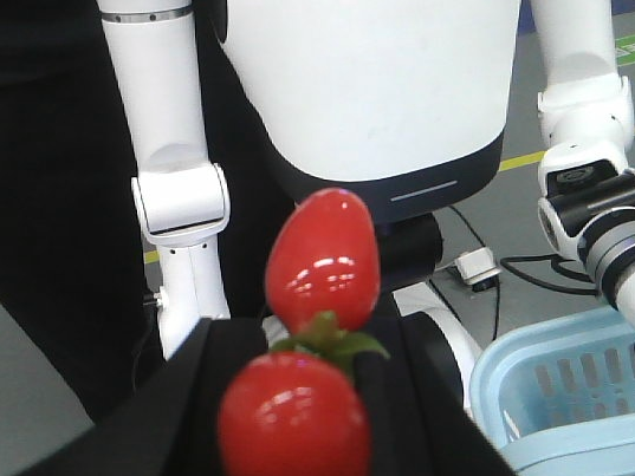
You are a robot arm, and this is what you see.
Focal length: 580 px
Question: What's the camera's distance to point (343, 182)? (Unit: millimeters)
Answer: 568

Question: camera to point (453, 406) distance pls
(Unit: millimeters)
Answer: 92

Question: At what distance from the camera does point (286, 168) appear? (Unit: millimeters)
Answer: 594

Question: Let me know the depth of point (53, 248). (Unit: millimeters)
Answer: 753

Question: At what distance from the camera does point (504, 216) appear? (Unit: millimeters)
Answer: 1877

